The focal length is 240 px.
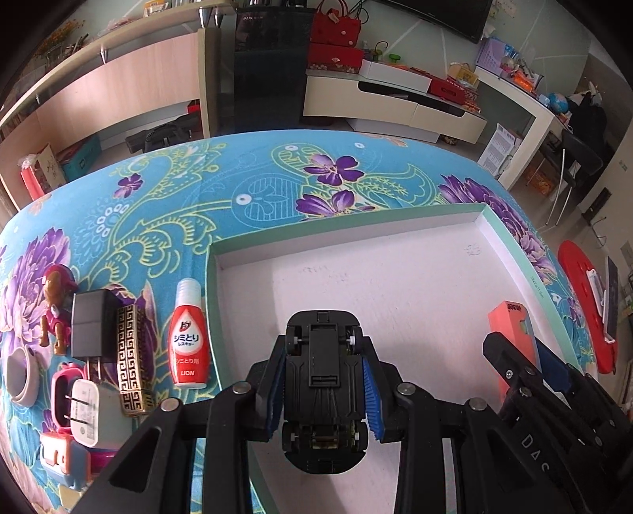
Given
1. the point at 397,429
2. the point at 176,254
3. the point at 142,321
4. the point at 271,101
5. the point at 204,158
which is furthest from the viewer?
the point at 271,101

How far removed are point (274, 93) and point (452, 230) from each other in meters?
1.08

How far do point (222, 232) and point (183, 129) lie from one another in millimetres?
1048

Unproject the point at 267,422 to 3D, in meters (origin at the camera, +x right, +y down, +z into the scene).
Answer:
(-0.017, 0.045, 0.066)

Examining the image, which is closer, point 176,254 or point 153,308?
point 153,308

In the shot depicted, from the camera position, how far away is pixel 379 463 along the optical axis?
117 millimetres

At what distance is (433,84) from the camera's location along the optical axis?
1.00 metres

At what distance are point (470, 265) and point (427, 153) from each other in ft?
0.69

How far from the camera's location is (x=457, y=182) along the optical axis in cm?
28.8

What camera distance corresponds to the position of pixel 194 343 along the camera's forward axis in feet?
0.43

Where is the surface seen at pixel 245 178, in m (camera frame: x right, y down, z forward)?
(-0.079, -0.105, 0.228)

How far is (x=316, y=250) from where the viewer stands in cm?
19.5

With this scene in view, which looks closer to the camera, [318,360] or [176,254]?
[318,360]

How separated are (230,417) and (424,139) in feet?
5.77

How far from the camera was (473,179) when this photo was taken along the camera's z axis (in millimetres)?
308

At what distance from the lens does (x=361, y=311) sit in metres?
0.17

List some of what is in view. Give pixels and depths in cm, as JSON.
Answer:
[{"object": "black toy car", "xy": [323, 380], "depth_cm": 9.3}, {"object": "white tray", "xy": [415, 277], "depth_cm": 19.4}]

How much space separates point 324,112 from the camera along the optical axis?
40.58 inches
